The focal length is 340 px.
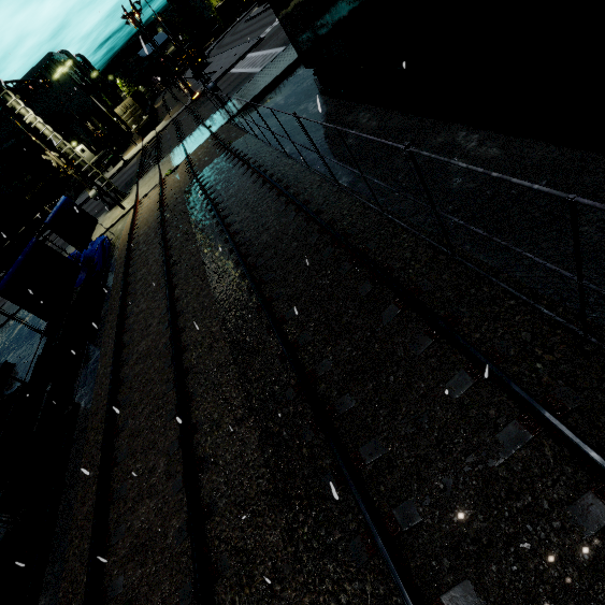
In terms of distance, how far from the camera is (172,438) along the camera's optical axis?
21.4 feet

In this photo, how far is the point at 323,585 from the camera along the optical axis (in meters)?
3.94

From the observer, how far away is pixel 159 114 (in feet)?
163

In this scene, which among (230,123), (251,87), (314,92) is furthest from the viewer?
(251,87)

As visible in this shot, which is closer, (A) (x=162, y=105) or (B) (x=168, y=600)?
(B) (x=168, y=600)

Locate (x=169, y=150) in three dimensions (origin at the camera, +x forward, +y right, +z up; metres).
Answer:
(27.19, -10.90, 12.40)

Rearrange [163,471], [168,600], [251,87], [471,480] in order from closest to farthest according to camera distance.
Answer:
[471,480] < [168,600] < [163,471] < [251,87]

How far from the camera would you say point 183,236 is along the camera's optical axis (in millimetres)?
12793

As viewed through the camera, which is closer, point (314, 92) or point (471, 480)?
point (471, 480)

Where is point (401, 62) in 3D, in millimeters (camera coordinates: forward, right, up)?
(8422, 2462, 6018)

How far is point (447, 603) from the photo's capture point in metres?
3.23

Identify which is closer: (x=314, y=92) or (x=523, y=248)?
(x=523, y=248)

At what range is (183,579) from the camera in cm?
478

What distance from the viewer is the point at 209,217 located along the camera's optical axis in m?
12.3

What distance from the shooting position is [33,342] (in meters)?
16.1

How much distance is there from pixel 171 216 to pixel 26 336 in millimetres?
10378

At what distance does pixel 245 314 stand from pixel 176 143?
2479 cm

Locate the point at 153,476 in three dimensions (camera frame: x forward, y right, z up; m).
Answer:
(6.25, -2.69, -3.11)

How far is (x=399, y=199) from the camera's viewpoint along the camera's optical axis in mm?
7566

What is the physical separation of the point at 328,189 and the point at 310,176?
1353 mm

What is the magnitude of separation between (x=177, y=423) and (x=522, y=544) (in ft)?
18.3

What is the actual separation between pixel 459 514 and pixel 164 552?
4256 mm

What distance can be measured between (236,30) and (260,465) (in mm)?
85844
